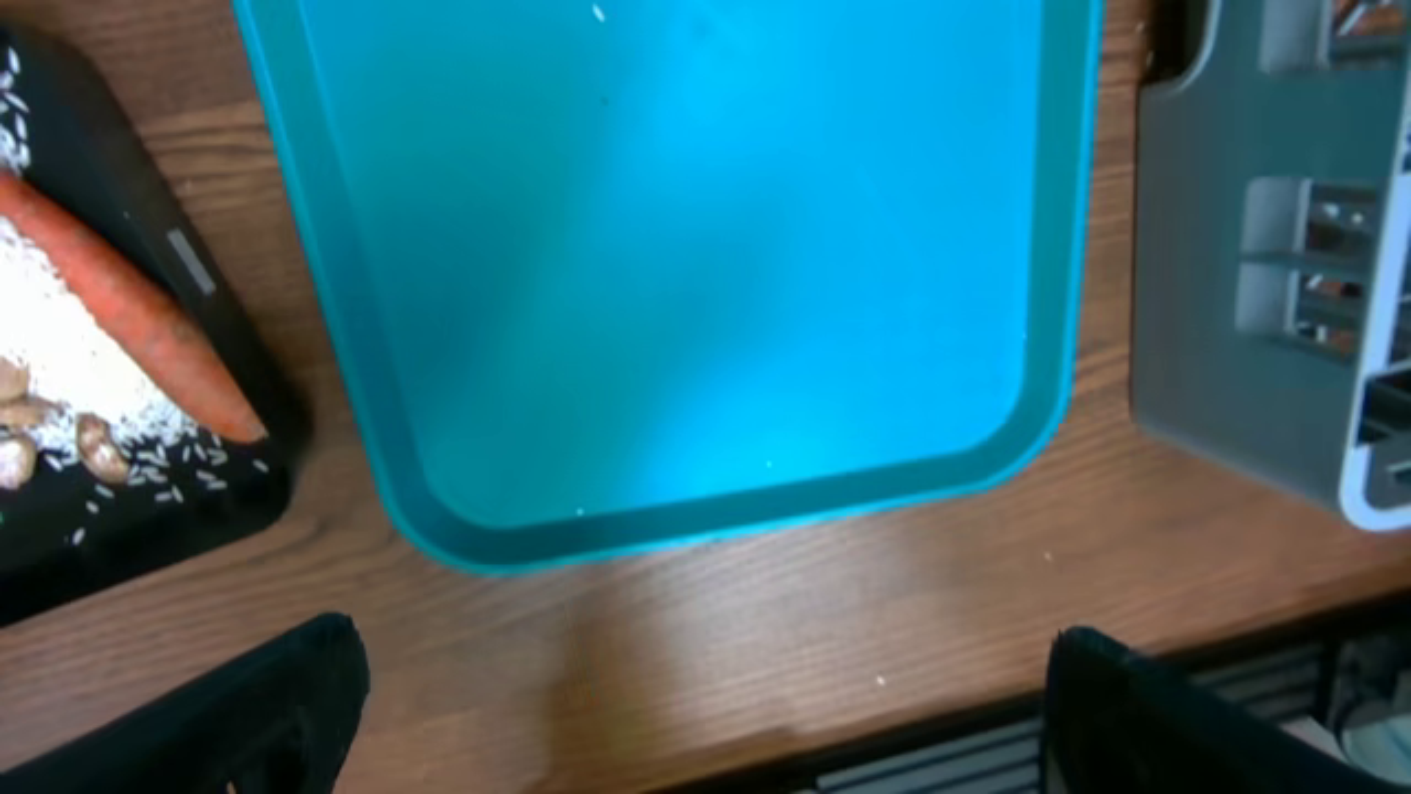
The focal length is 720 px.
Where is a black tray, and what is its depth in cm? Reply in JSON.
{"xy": [91, 168], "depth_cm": 24.6}
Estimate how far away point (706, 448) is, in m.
0.321
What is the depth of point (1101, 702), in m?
0.083
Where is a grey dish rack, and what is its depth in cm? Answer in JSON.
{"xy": [1271, 345], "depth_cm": 27.0}
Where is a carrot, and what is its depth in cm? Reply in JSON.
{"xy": [135, 309], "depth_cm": 24.4}
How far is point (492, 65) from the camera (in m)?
0.254
